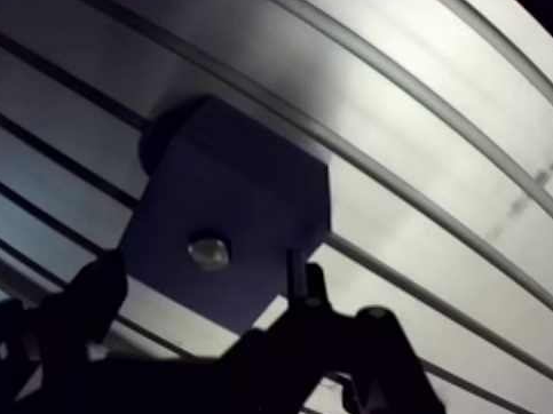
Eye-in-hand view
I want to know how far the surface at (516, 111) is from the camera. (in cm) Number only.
21.2
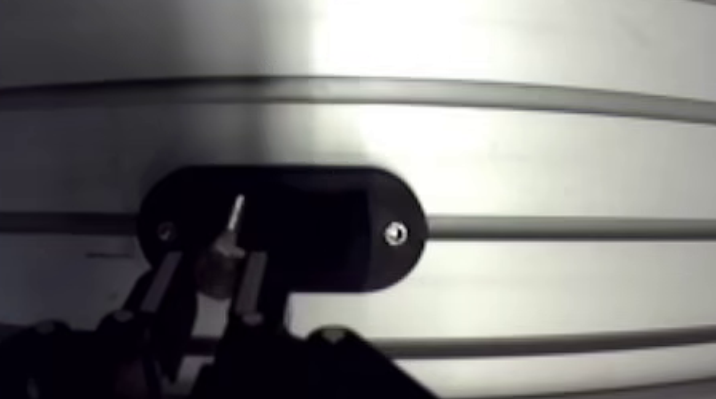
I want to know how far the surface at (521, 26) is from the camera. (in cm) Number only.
21.2
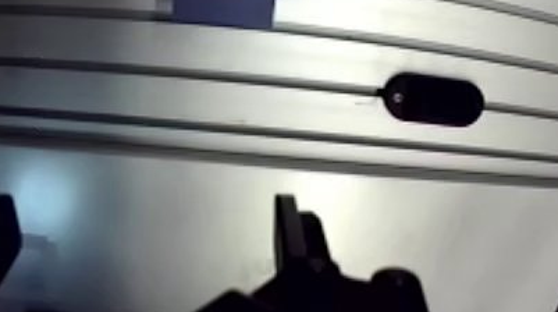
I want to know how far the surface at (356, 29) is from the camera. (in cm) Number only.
46.3
